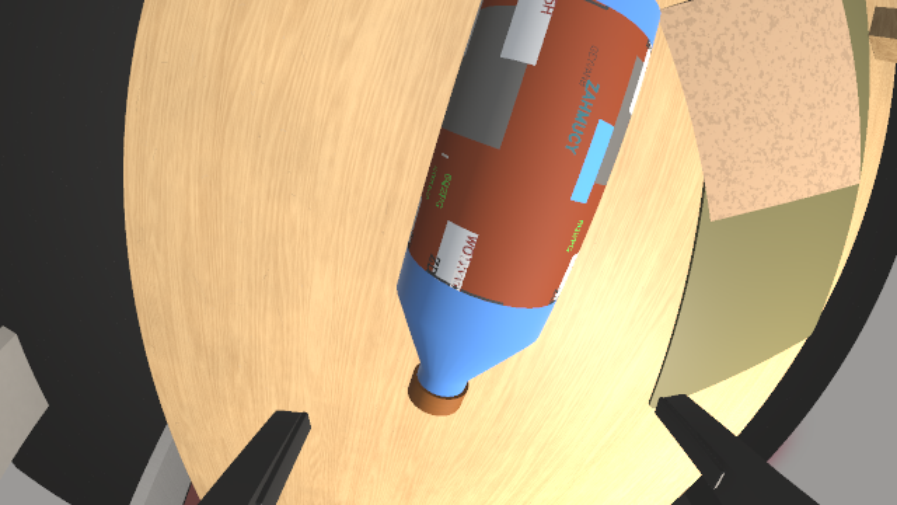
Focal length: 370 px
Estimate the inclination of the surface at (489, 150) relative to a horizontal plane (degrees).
38
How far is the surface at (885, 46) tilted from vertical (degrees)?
0
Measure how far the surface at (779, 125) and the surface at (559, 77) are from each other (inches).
7
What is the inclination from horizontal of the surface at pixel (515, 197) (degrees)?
18
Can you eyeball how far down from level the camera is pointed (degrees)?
65
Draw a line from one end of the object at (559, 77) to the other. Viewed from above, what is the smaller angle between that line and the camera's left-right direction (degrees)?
73
